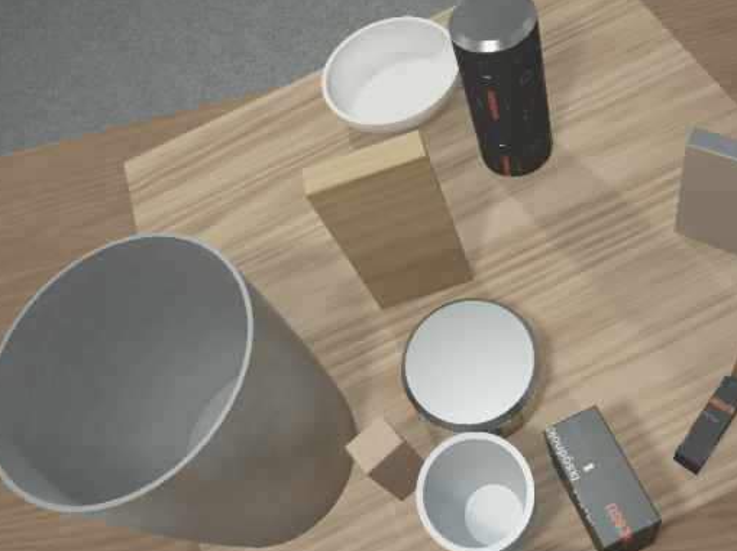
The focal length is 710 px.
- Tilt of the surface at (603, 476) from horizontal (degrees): 0
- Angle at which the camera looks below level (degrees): 57
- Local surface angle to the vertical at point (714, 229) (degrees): 0
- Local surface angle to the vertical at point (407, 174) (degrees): 0
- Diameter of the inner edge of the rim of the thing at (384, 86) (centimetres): 10.6
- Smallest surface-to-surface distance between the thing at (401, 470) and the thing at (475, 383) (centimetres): 1.6
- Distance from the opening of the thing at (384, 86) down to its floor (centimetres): 2.3
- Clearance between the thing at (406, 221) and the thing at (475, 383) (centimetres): 2.6
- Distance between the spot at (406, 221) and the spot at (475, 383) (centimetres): 10.2
